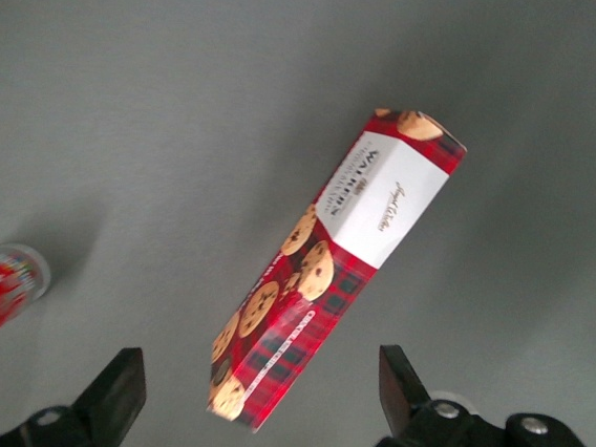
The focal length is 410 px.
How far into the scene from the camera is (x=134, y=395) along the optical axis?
5.49 inches

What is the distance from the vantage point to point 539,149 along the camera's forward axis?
331mm

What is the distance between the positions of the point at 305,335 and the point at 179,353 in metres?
0.146

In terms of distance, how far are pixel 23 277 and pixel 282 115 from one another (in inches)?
8.72

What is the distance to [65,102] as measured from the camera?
0.944ft

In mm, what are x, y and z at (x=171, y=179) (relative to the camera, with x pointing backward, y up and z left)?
(-309, 34, 97)

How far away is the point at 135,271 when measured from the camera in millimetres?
325

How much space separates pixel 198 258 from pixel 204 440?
176 millimetres

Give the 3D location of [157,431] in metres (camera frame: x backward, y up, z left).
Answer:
(-0.365, -0.188, 0.126)

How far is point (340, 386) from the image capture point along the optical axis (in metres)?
0.370

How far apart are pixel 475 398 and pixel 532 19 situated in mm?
328

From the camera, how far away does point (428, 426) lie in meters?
0.098

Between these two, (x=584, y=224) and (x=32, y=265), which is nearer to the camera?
(x=32, y=265)

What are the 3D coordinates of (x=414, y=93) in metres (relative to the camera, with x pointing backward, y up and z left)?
(-0.310, 0.099, -0.089)

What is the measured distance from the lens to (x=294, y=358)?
0.261 m

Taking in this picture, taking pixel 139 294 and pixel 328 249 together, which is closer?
pixel 328 249

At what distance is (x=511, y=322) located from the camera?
0.370 meters

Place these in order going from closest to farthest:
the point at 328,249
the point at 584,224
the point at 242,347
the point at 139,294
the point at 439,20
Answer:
1. the point at 328,249
2. the point at 242,347
3. the point at 439,20
4. the point at 139,294
5. the point at 584,224

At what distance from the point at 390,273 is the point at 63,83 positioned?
291mm

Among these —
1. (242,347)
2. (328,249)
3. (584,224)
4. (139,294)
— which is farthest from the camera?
(584,224)

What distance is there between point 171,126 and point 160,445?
0.285 metres

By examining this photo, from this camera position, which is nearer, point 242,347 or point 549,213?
point 242,347

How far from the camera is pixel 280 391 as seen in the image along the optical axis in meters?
0.268
